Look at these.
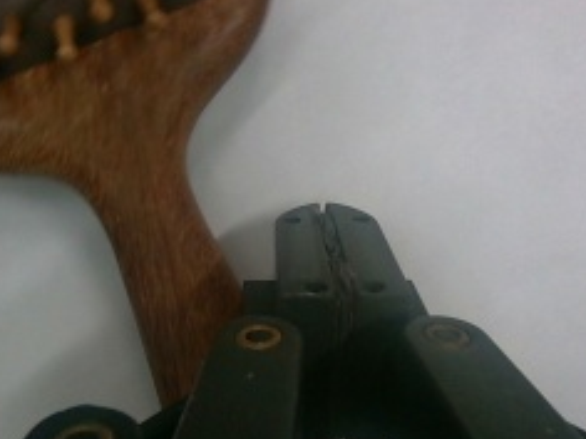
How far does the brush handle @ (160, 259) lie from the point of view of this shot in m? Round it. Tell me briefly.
About 0.08 m.
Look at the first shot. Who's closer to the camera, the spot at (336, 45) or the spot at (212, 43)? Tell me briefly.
Closer: the spot at (212, 43)
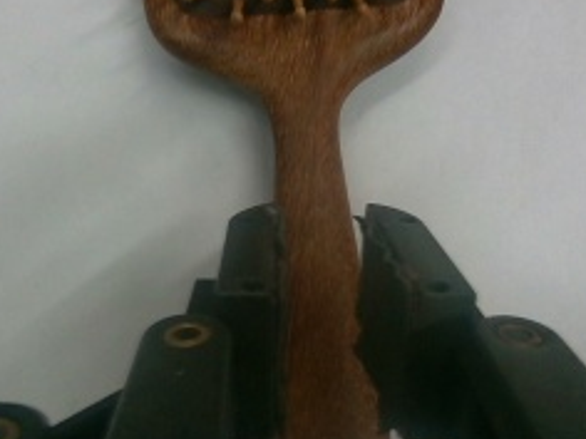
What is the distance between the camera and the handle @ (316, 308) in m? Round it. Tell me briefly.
Maybe 0.11 m.
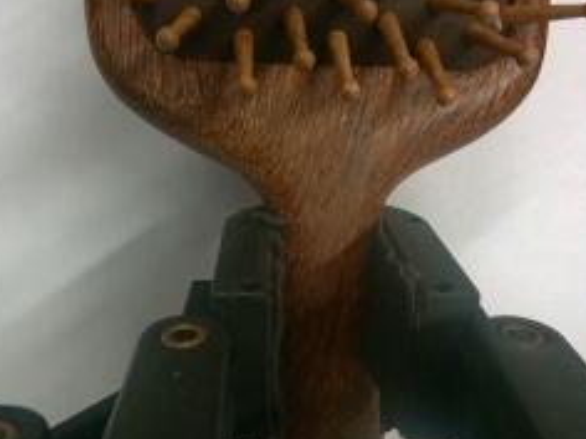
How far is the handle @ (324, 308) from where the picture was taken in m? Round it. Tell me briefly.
0.09 m.
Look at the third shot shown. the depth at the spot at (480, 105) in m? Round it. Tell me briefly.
0.09 m from the camera.
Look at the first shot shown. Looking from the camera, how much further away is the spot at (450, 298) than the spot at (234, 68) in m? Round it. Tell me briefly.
Something like 0.02 m.
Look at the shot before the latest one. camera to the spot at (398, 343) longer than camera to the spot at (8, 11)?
No.
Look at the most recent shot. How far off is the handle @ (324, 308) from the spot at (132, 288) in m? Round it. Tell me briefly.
About 0.07 m.
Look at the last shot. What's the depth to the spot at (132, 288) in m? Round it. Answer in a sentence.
It's roughly 0.14 m from the lens.
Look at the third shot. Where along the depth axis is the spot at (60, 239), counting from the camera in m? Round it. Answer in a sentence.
The camera is 0.14 m from the spot at (60, 239).
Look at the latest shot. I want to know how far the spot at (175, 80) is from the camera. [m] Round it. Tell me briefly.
Looks like 0.08 m.
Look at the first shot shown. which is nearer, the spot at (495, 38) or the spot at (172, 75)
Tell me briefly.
The spot at (172, 75), it seems.
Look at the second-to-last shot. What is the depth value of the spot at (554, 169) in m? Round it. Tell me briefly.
Estimated at 0.16 m.
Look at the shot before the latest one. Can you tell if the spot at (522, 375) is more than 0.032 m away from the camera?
Yes.
